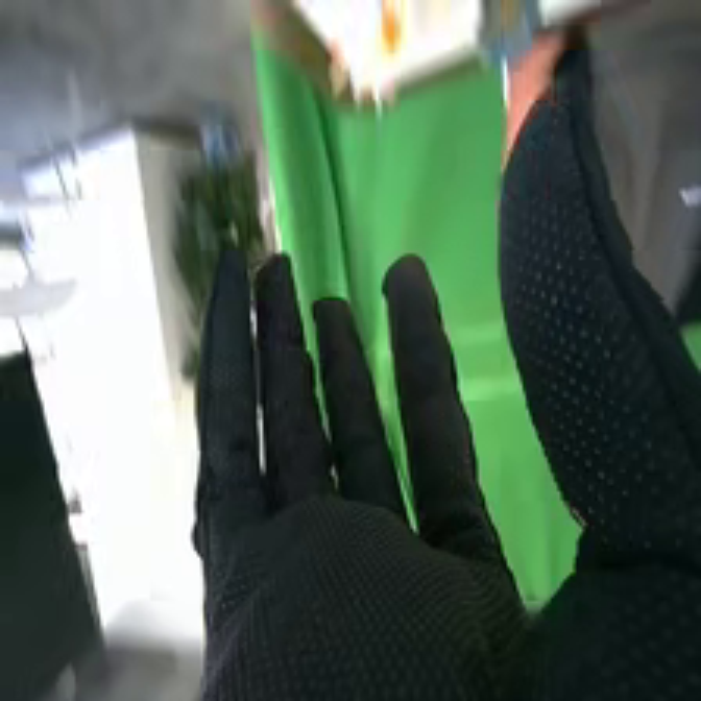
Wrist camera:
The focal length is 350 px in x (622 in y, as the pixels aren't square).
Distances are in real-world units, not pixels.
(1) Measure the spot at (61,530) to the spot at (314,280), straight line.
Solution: 0.90 m
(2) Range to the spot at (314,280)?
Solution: 1.42 m
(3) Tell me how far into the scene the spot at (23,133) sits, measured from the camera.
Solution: 2.14 m
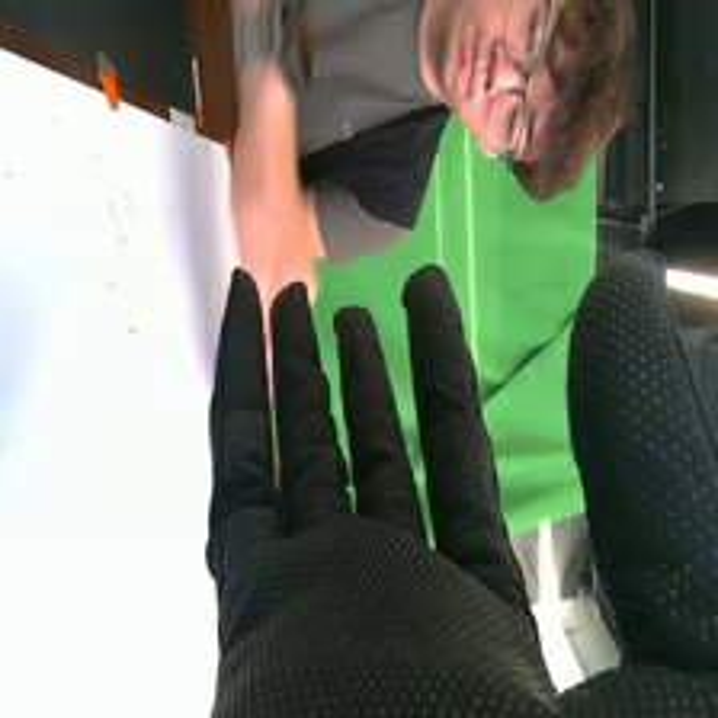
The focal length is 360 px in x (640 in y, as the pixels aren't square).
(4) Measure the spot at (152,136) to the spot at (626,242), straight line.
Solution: 2.73 m
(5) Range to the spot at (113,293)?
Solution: 0.22 m
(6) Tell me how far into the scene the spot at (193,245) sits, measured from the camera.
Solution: 0.32 m
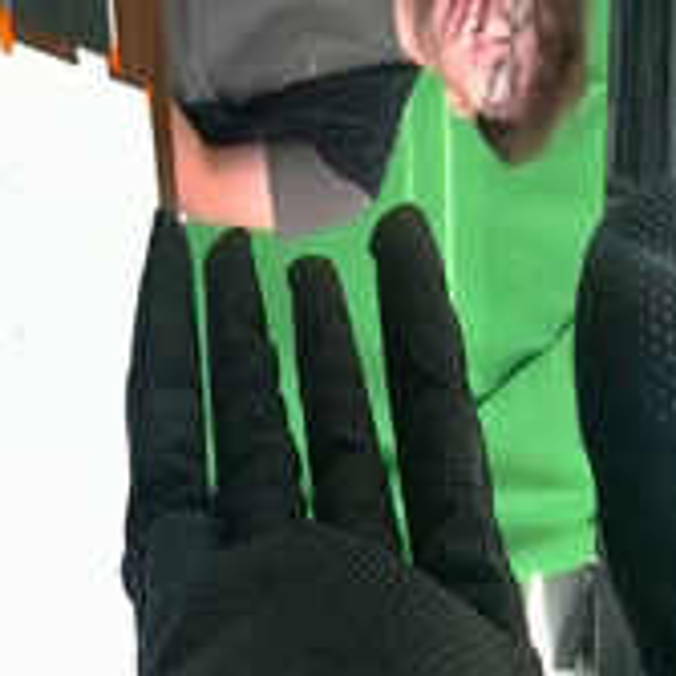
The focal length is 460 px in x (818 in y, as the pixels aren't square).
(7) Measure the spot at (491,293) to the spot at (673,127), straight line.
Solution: 1.36 m
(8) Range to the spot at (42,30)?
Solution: 0.25 m
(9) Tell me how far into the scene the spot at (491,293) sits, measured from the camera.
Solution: 1.45 m
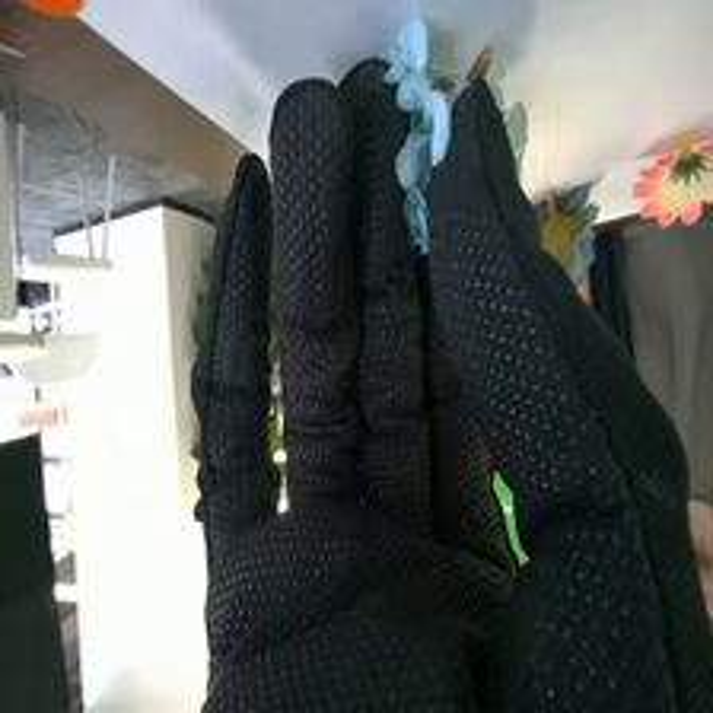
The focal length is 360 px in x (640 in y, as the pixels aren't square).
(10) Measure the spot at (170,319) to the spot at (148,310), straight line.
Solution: 0.17 m
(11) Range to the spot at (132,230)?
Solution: 2.61 m
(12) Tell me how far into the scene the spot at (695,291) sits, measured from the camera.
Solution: 0.60 m
